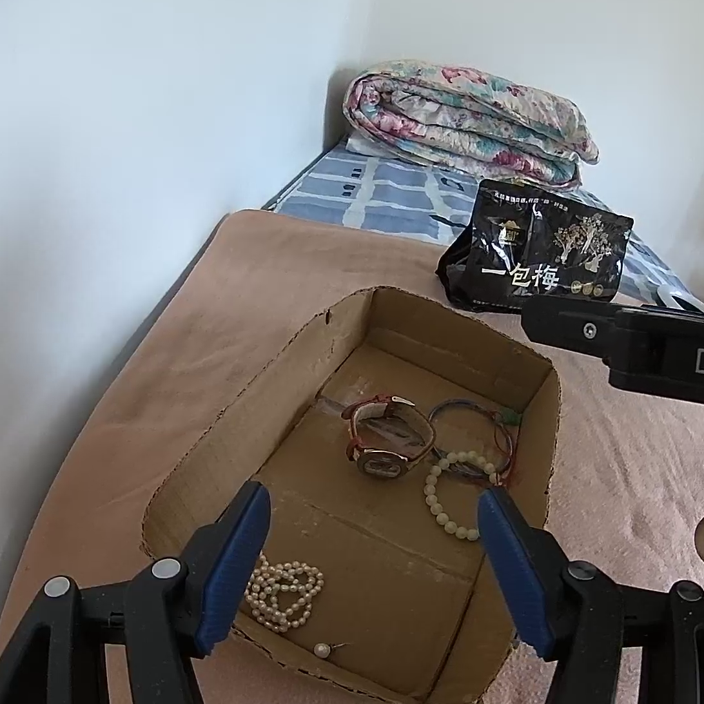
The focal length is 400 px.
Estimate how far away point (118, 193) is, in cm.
25.3
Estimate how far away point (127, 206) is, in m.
0.271
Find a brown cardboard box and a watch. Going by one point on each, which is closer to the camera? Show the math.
Brown cardboard box: pixel (414, 603), depth ≈ 20.1 cm
Watch: pixel (381, 463), depth ≈ 25.0 cm
Comparison: 20.1 < 25.0
Closer to the camera: brown cardboard box
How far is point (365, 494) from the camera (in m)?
0.248
